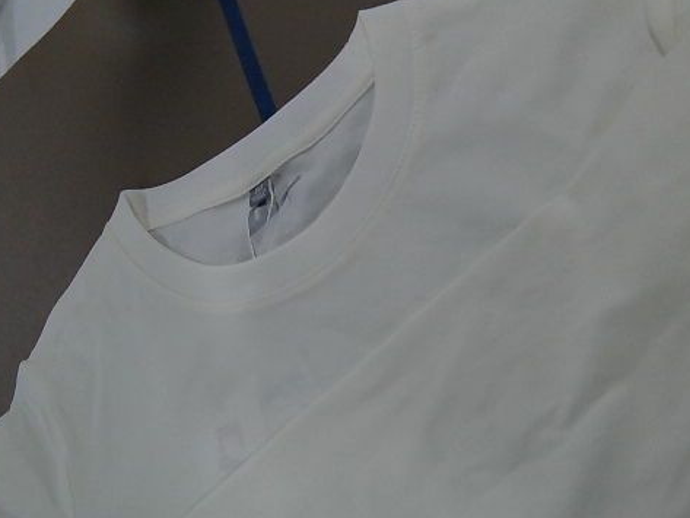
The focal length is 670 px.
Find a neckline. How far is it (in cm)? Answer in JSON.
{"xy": [375, 60], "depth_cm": 32.3}
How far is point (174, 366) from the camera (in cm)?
37.3
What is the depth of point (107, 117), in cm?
42.1
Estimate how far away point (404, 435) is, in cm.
29.8
